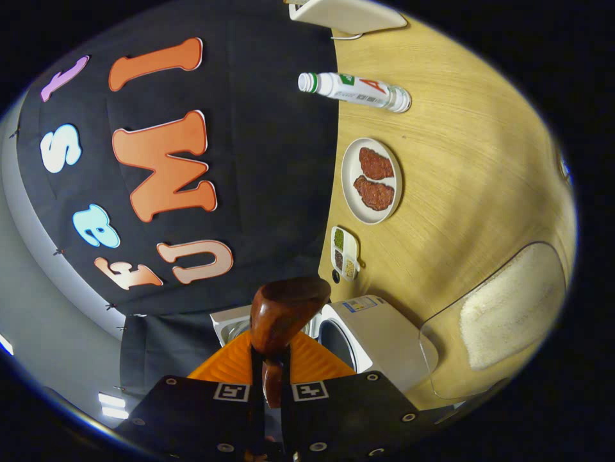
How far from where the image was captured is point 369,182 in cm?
46.4

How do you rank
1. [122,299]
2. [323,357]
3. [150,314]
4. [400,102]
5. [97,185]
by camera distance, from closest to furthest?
[323,357]
[400,102]
[97,185]
[122,299]
[150,314]

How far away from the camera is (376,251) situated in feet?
1.700

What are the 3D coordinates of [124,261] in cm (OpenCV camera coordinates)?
(-80.5, 15.5, 64.5)

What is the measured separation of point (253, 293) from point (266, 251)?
363 millimetres

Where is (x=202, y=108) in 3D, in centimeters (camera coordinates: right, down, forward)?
(-27.5, -40.4, 43.2)

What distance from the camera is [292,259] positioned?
98.0cm

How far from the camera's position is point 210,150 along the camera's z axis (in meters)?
0.529

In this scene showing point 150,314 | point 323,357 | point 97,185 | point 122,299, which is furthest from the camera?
point 150,314

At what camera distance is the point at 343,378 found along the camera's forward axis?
68mm

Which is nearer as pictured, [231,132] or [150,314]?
[231,132]

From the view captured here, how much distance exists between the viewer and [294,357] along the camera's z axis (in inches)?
3.64

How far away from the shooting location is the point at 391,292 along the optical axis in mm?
461

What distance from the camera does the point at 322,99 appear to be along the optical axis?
1.713 feet

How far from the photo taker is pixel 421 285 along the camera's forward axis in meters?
0.358

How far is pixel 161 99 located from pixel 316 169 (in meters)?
0.575

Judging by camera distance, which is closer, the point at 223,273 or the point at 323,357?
the point at 323,357

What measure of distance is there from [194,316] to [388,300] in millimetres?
1111

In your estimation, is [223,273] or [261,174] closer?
[261,174]

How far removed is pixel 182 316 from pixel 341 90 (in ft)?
4.567

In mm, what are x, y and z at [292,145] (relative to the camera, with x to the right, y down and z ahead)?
(-38, -309, 609)

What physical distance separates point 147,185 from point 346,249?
697 mm

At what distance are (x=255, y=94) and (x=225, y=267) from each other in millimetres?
793
